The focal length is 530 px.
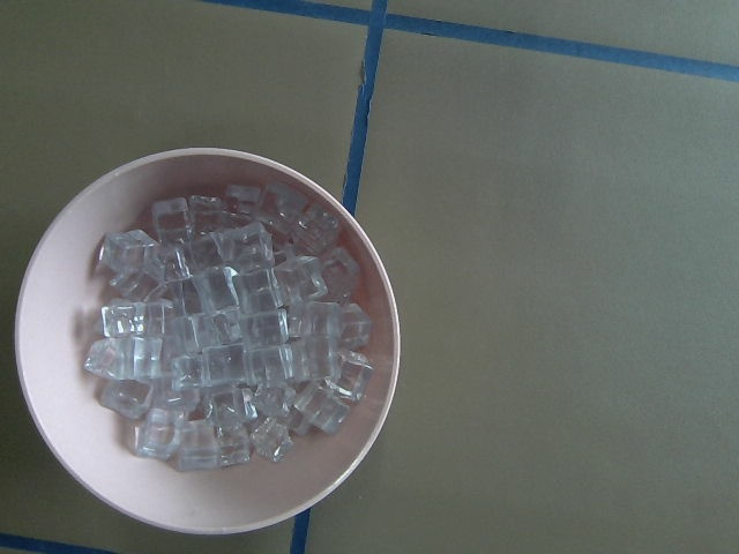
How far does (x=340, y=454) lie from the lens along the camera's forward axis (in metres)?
0.310

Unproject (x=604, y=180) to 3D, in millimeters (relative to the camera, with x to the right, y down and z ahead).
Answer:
(160, -65, 367)

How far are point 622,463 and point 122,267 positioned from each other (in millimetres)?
360

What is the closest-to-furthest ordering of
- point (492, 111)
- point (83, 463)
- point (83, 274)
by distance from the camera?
point (83, 463) < point (83, 274) < point (492, 111)

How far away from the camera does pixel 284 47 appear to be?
0.366 metres

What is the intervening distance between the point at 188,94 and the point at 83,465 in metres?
0.244

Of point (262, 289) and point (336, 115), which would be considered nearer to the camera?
point (262, 289)

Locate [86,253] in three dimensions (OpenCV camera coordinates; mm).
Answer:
(-166, -13, 311)

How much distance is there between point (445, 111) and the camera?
366 millimetres

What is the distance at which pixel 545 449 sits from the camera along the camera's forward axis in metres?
0.378

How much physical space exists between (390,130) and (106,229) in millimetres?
191

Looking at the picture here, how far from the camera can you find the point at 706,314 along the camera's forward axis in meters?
0.371

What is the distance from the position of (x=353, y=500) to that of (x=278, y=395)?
4.38 inches

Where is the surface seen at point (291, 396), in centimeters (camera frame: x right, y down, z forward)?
(-4.9, 7.4, 32.8)

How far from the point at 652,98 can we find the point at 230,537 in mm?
426

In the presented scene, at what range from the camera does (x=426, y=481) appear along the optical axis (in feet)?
1.247

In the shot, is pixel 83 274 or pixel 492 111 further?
pixel 492 111

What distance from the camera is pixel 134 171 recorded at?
0.911 ft

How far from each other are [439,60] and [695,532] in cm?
37.9

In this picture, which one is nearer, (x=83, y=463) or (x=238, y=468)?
(x=83, y=463)

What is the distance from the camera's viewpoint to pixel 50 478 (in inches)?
15.14

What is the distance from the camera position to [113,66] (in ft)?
1.209

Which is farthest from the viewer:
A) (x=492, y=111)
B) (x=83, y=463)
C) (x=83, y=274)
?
(x=492, y=111)
